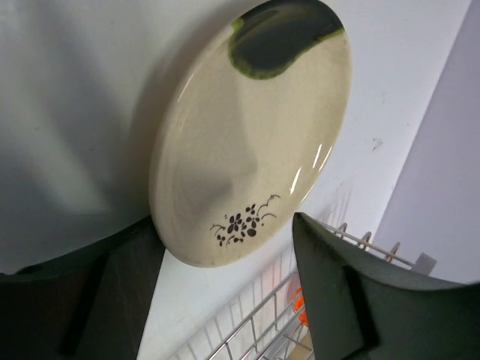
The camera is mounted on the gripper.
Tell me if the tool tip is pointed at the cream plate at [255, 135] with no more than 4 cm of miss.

yes

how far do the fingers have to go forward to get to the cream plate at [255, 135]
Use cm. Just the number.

4.2

